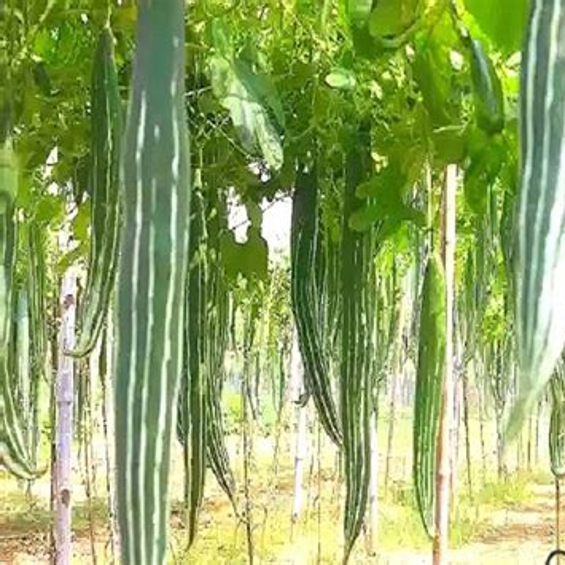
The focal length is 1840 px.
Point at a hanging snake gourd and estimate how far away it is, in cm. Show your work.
Position in the image: (102, 196)
Endpoints: (89, 352), (109, 27)
Size in the image = sqrt((109 - 89)**2 + (352 - 27)**2) = 326 px
Physical size ~ 62.1 cm
Distance from the camera = focal length * physical size / size in the image = 1840 * 62.1 / 326 = 350.5 cm
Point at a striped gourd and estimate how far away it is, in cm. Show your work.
Position in the image: (194, 366)
Endpoints: (191, 541), (198, 172)
Size in the image = sqrt((198 - 191)**2 + (541 - 172)**2) = 369 px
Physical size ~ 89.0 cm
Distance from the camera = focal length * physical size / size in the image = 1840 * 89.0 / 369 = 443.8 cm
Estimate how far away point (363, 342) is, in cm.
448.2
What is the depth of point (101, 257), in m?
3.499
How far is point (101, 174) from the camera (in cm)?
358.9
